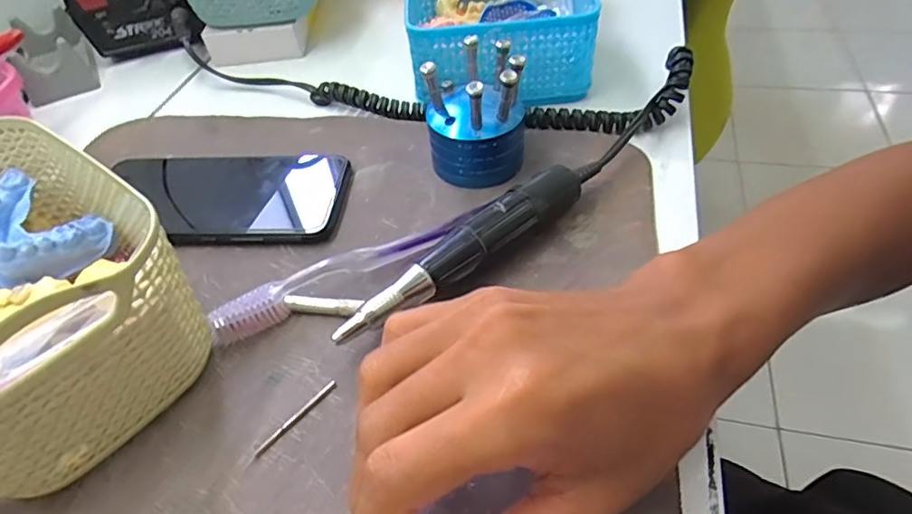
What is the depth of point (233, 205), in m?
0.338
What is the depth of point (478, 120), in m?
0.307
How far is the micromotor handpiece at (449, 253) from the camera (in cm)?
28.4
